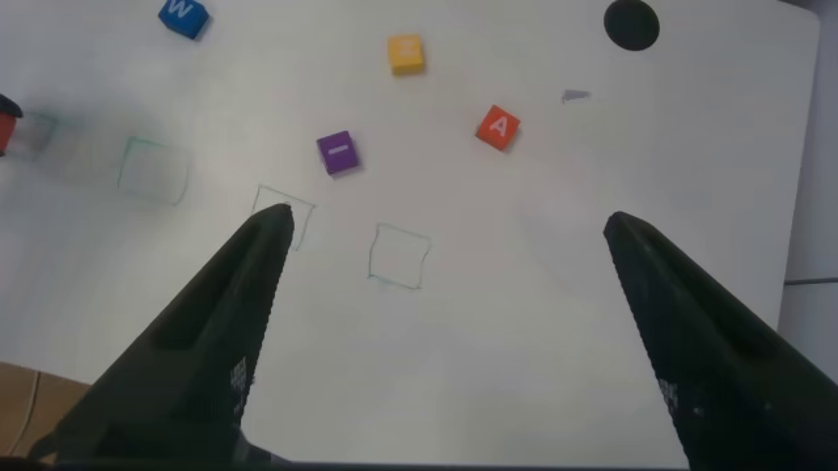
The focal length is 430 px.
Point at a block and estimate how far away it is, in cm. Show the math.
Pixel: (406, 54)
Edges: (403, 35), (408, 74)
Apparent size = sqrt((408 - 403)^2 + (74 - 35)^2) = 39 px
Physical size: about 3.5 cm
Depth = focal length * physical size / apparent size = 430 * 3.5 / 39 = 38.6 cm
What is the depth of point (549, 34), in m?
0.423
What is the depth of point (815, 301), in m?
0.392
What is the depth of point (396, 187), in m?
0.388
